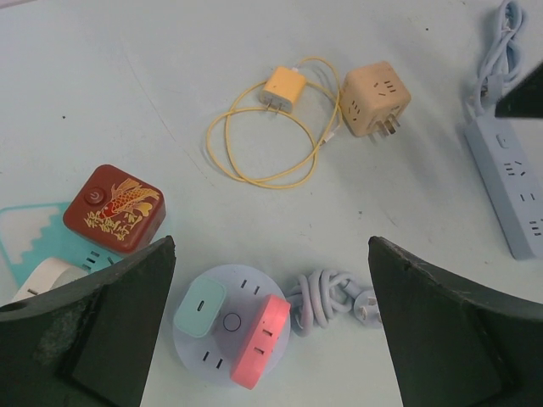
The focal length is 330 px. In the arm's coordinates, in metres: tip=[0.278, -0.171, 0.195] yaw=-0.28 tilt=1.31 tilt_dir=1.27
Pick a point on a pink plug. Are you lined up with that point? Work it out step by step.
Pink plug: at (265, 332)
Where the gripper would land if it went straight down: (257, 298)
Offset right in the image ~ 0.004 m
Offset up in the image ~ -0.031 m
Image right, in the arm's axes = (cos(yaw), sin(yaw)) = (cos(-0.28), sin(-0.28)) = (0.961, -0.276)
Image up, in the arm's axes = (-sin(yaw), cos(yaw)) = (0.276, 0.961)
Move = offset right * image right + offset up * image up = 0.004 * (0.961, -0.276) + (-0.031) * (0.276, 0.961) = (-0.005, -0.031) m
Target = tip + move = (0.278, -0.171) + (-0.005, -0.031) = (0.273, -0.202) m
Length of the move = sqrt((-0.005)**2 + (-0.031)**2) = 0.031 m
Lined up (within 0.02 m)? 0.031 >= 0.02, so no
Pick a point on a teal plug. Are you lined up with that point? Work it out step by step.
Teal plug: at (198, 309)
Where the gripper would land if it went straight down: (257, 298)
Offset right in the image ~ -0.045 m
Offset up in the image ~ -0.015 m
Image right, in the arm's axes = (cos(yaw), sin(yaw)) = (cos(-0.28), sin(-0.28)) = (0.961, -0.276)
Image up, in the arm's axes = (-sin(yaw), cos(yaw)) = (0.276, 0.961)
Move = offset right * image right + offset up * image up = -0.045 * (0.961, -0.276) + (-0.015) * (0.276, 0.961) = (-0.047, -0.002) m
Target = tip + move = (0.278, -0.171) + (-0.047, -0.002) = (0.231, -0.173) m
Length of the move = sqrt((-0.047)**2 + (-0.002)**2) = 0.047 m
Lined up (within 0.02 m)? 0.047 >= 0.02, so no
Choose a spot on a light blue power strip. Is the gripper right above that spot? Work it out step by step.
Light blue power strip: at (57, 242)
Where the gripper would land if it went straight down: (257, 298)
Offset right in the image ~ -0.196 m
Offset up in the image ~ 0.055 m
Image right, in the arm's axes = (cos(yaw), sin(yaw)) = (cos(-0.28), sin(-0.28)) = (0.961, -0.276)
Image up, in the arm's axes = (-sin(yaw), cos(yaw)) = (0.276, 0.961)
Move = offset right * image right + offset up * image up = -0.196 * (0.961, -0.276) + 0.055 * (0.276, 0.961) = (-0.173, 0.107) m
Target = tip + move = (0.278, -0.171) + (-0.173, 0.107) = (0.105, -0.064) m
Length of the move = sqrt((-0.173)**2 + 0.107**2) = 0.203 m
Lined up (within 0.02 m)? 0.203 >= 0.02, so no
